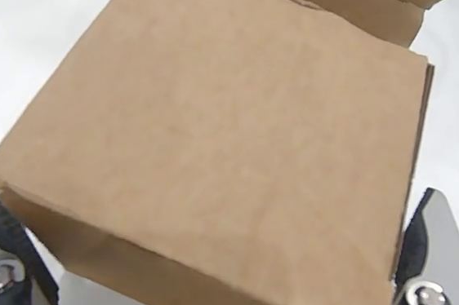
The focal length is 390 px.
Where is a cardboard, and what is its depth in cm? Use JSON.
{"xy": [216, 155], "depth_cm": 8.1}
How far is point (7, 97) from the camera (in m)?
0.168
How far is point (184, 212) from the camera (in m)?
0.075
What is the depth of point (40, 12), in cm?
19.0
